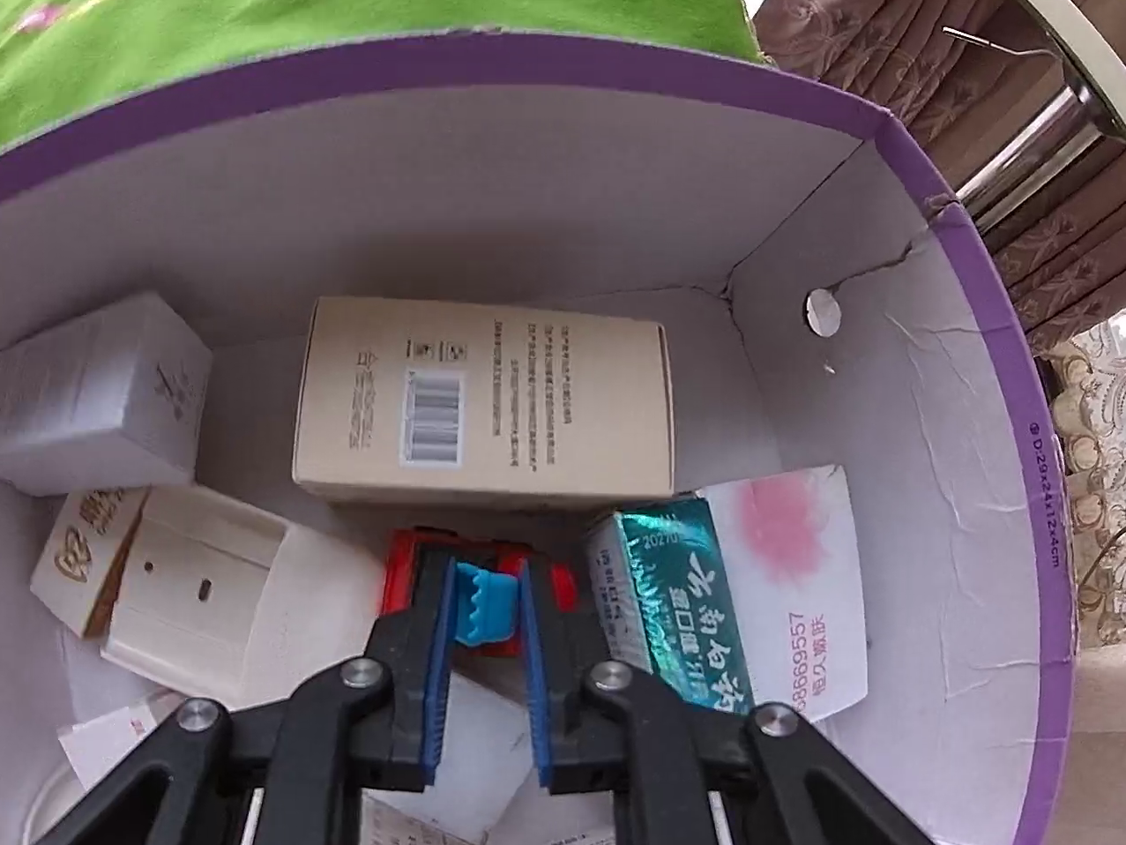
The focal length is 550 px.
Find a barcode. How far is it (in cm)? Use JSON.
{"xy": [435, 394], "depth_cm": 13.2}
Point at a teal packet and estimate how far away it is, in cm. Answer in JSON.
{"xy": [655, 562], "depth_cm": 13.1}
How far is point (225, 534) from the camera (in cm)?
15.3
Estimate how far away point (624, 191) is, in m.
0.150
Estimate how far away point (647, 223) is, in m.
0.169
